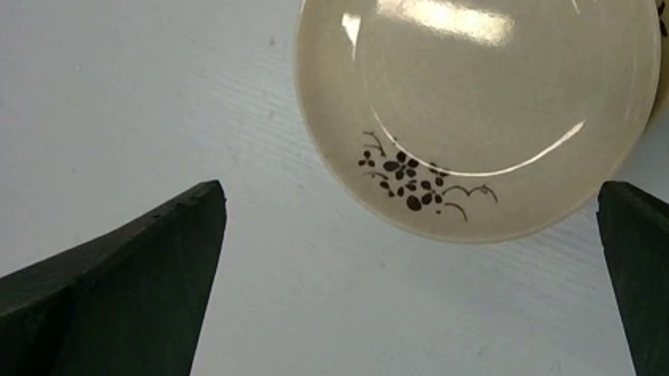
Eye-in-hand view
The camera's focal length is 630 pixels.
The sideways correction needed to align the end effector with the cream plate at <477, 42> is 0.029 m to the right.
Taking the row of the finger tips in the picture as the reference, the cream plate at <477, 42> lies above it.
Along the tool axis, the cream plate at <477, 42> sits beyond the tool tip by 0.112 m.
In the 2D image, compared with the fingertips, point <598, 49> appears higher.
